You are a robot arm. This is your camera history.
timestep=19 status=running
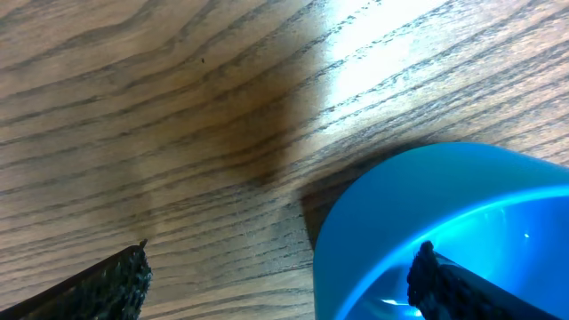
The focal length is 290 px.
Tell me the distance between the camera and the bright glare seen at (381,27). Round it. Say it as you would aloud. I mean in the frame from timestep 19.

eight centimetres

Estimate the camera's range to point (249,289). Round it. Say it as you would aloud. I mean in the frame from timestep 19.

eleven centimetres

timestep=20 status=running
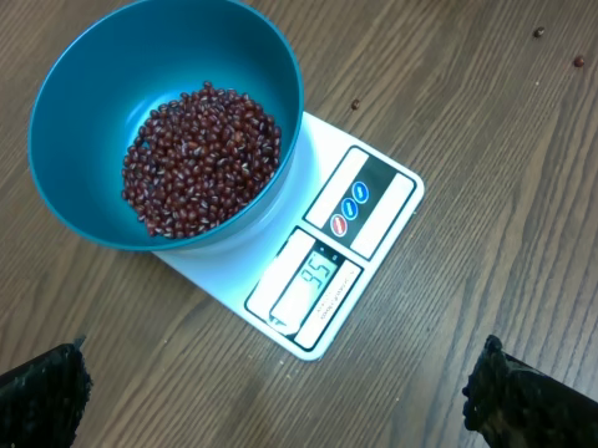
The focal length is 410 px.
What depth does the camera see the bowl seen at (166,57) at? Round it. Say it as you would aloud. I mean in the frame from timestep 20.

twenty-nine centimetres

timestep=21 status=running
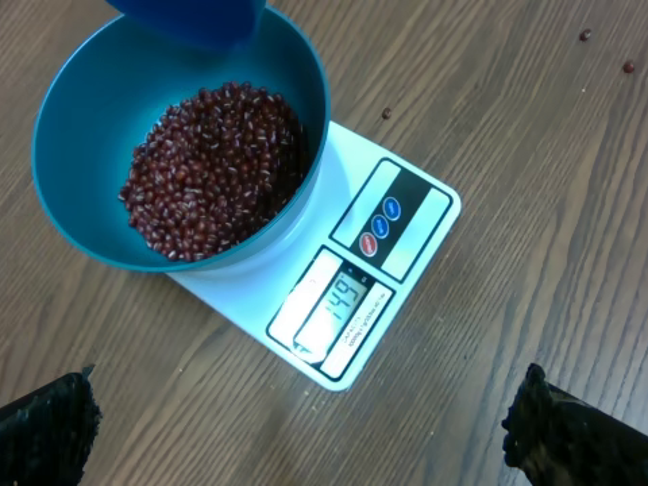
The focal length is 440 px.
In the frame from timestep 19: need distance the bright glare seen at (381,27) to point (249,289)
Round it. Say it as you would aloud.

ten centimetres

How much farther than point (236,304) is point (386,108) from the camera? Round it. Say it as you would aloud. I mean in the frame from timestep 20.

five centimetres

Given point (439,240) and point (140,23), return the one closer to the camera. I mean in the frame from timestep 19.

point (140,23)

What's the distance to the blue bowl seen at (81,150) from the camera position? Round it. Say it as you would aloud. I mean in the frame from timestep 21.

twenty-six centimetres

